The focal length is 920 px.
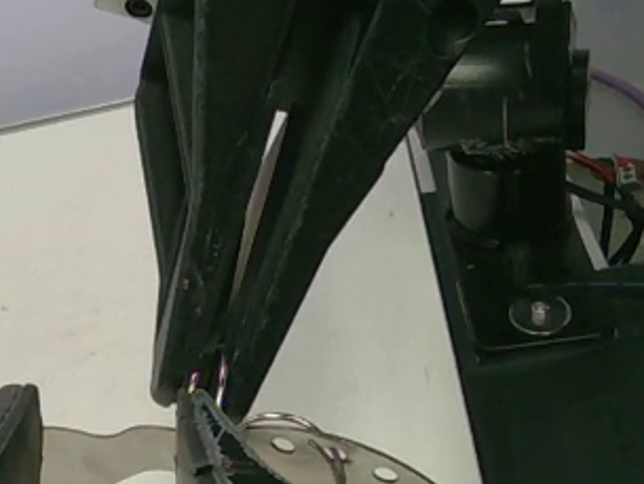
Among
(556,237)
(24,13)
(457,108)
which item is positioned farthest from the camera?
(24,13)

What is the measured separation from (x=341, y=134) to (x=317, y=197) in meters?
0.011

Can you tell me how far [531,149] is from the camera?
1.592ft

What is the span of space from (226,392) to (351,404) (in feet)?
1.096

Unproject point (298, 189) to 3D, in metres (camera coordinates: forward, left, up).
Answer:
(0.159, 0.005, 0.009)

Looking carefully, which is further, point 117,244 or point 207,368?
point 117,244

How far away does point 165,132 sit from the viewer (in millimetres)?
193

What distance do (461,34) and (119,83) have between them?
710mm

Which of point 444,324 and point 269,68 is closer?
point 269,68

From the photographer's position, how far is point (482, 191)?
1.707 ft

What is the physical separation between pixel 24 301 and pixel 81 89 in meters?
0.288

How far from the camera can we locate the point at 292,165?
0.163 metres

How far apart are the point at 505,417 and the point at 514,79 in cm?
16.2

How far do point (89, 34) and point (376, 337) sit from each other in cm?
42.2

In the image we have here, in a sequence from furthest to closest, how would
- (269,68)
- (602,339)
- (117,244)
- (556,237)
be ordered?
1. (117,244)
2. (556,237)
3. (602,339)
4. (269,68)

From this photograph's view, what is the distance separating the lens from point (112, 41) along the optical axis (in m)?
0.797

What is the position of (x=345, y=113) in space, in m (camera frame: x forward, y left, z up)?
(0.154, -0.003, 0.021)

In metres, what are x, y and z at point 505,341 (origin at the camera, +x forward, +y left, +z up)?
(0.504, -0.093, -0.053)

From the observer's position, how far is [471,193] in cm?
52.5

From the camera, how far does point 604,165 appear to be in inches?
23.74

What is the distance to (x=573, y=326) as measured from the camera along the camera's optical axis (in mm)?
504

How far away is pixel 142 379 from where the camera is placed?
529mm

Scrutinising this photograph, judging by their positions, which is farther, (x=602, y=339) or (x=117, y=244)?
(x=117, y=244)
